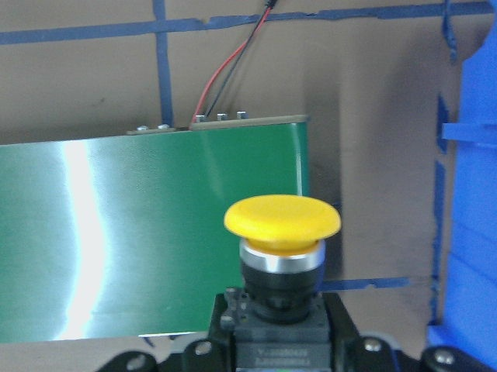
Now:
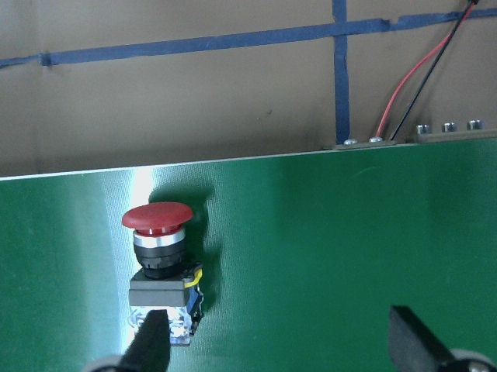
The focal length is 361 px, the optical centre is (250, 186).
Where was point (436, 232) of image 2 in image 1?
[212, 202]
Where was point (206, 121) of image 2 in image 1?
[45, 107]
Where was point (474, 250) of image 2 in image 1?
hidden
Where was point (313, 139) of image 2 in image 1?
[142, 124]
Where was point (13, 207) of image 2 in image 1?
out of view
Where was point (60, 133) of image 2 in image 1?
out of view
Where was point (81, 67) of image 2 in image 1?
out of view
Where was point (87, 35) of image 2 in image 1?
out of view
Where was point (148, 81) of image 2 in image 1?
out of view
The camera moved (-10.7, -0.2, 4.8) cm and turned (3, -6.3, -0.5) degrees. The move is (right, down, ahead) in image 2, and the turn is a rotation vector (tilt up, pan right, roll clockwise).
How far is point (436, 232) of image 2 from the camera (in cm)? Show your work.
Same point in image 1: (212, 202)
Lens distortion: small
Without the rotation = (212, 202) rotated by (-3, 6.3, 0.5) degrees = (252, 221)
Shift in x = 252 - 436 = -184 px
Pixels from centre = 252 - 250 = 2 px
Depth = (focal length * move right - pixels from centre * move ahead) / shift = (361 * (-10.7) - 2 * 4.8) / (-184) = (-3862.7 - 9.6) / (-184) = -3872.3 / (-184) = 21.0 cm
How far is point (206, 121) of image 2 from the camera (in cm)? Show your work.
Same point in image 1: (45, 107)
Lens distortion: small
Without the rotation = (45, 107) rotated by (-3, 6.3, 0.5) degrees = (97, 129)
Shift in x = 97 - 206 = -109 px
Pixels from centre = 97 - 250 = -153 px
Depth = (focal length * move right - pixels from centre * move ahead) / shift = (361 * (-10.7) - (-153) * 4.8) / (-109) = (-3862.7 - (-734.4)) / (-109) = -3128.3 / (-109) = 28.7 cm
